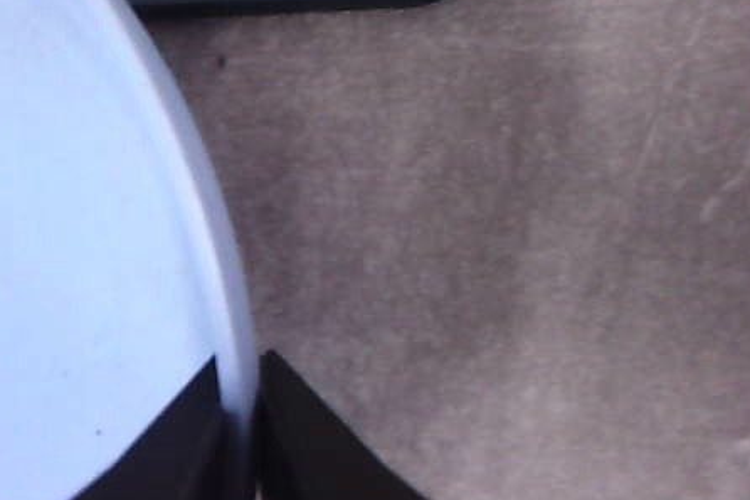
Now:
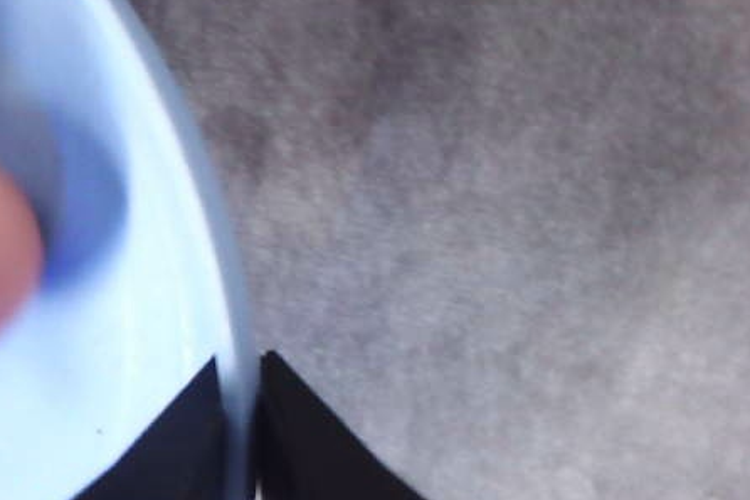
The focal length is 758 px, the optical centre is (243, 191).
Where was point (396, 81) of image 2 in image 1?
hidden
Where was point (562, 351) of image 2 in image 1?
out of view
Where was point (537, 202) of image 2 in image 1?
hidden
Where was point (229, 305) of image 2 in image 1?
moved
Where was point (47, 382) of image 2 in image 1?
out of view
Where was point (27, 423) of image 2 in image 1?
out of view
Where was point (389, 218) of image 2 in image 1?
out of view
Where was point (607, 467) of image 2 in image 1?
out of view
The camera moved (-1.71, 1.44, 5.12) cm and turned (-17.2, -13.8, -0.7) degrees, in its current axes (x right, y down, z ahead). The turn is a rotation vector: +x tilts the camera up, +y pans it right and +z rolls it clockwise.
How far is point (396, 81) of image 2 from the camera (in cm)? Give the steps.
Match in image 1: hidden, so can't triangulate
Estimated depth: about 20.1 cm
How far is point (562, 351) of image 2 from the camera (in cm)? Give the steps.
Match in image 1: out of view, so can't triangulate
Estimated depth: about 17.9 cm
